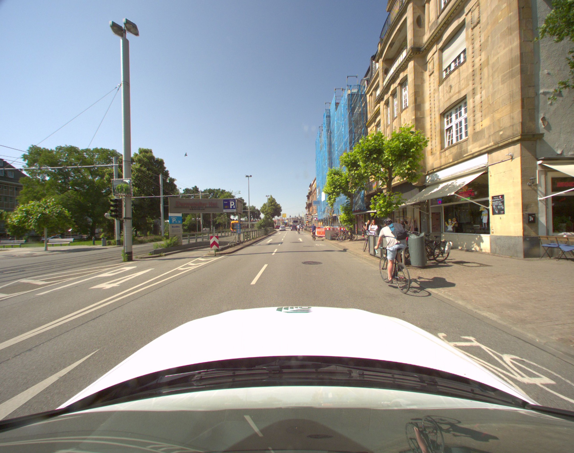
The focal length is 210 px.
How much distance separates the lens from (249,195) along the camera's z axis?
47048mm

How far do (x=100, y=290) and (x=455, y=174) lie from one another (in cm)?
1471

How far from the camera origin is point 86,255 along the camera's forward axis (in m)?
15.8

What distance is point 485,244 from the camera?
920cm

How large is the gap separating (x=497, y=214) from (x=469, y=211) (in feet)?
17.4

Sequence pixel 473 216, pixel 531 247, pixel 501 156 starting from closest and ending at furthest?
pixel 531 247, pixel 501 156, pixel 473 216

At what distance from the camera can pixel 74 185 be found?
39509 millimetres

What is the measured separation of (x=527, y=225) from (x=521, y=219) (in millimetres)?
288

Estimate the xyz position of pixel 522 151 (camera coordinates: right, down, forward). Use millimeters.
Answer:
(8286, -2598, 7686)

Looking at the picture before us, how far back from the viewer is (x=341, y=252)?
1192cm

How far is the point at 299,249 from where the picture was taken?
13.6 m

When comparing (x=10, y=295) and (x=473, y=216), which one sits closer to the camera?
(x=10, y=295)

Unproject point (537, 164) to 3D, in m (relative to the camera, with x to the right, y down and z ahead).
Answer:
(8.77, -2.14, 7.64)

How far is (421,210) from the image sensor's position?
12812 millimetres

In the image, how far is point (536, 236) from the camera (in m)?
7.61

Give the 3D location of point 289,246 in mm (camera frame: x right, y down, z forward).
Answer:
(-100, 1551, 15659)

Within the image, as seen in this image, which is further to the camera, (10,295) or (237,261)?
(237,261)

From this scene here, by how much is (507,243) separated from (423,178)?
19.3 feet

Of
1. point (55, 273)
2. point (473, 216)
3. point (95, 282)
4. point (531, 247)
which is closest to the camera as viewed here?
point (95, 282)

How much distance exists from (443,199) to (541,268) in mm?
8104

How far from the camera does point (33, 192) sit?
39579mm

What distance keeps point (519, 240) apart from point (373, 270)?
547cm

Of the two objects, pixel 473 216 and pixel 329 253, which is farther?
pixel 473 216
